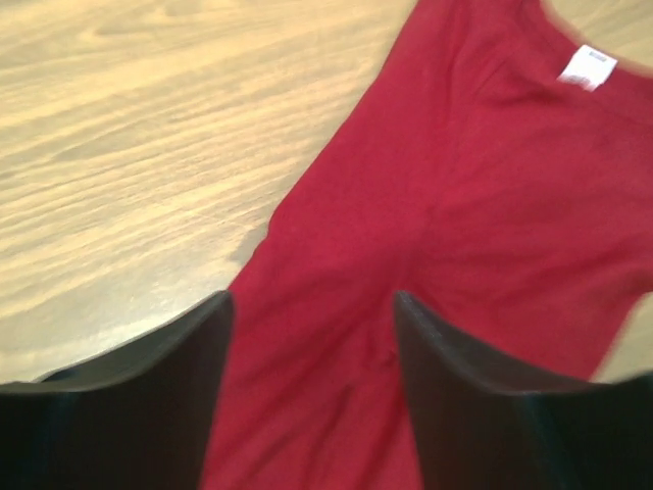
- To slide the red cloth located at (x=482, y=186) away from the centre of the photo, which side of it should you push on, left or right?
- left
- Swinging the camera right or left: which one points it more at the white neck label located at (x=590, y=66)?
- right
